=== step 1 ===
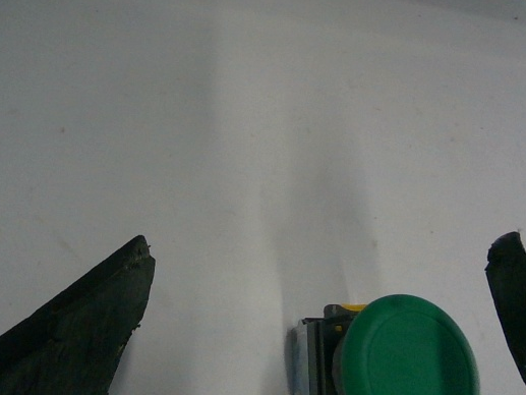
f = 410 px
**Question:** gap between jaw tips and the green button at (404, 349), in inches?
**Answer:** 1.2

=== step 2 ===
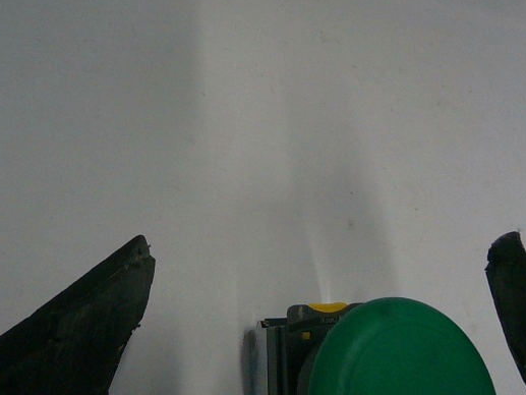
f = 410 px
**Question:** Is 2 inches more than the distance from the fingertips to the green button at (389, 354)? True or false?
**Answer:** true

